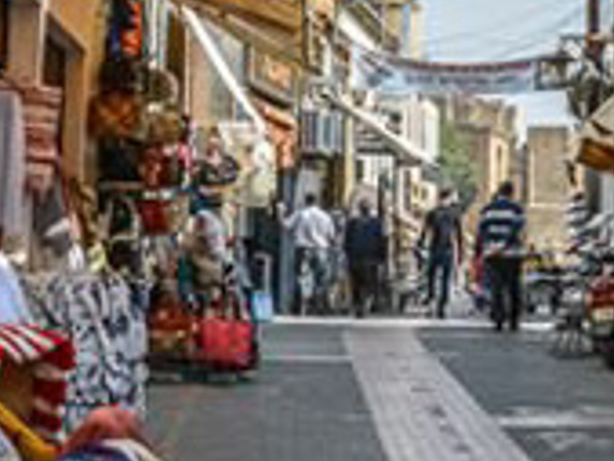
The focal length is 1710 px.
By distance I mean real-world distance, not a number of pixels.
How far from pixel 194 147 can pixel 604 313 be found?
4.54m

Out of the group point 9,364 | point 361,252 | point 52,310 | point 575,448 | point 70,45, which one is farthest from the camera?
point 361,252

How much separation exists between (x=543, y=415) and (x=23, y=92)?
17.2 ft

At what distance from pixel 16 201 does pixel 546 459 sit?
3.78 metres

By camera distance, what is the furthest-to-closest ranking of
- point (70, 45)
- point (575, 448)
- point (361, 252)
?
point (361, 252)
point (70, 45)
point (575, 448)

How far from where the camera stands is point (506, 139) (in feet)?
260

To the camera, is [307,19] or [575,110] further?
[575,110]

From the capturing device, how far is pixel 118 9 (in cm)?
1526

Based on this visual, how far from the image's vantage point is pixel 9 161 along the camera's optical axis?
10.0m

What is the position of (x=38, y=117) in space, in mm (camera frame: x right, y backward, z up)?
(-1634, -10503, 686)

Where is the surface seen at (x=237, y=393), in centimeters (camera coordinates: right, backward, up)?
(-57, -1420, -136)

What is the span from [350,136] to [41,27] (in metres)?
30.3

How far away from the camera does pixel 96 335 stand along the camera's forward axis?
32.6 feet

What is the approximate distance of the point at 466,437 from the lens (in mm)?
11944

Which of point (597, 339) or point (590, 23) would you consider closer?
point (597, 339)

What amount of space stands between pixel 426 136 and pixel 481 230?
40706 millimetres

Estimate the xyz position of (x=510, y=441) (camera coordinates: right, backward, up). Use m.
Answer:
(1.42, -11.81, -1.47)

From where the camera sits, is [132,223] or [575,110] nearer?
[132,223]

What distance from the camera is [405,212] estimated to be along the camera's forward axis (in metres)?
54.8

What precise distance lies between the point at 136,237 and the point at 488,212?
931 centimetres

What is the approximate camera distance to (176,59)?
2105cm

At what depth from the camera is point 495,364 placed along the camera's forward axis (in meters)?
17.9

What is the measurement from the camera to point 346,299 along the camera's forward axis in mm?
28368
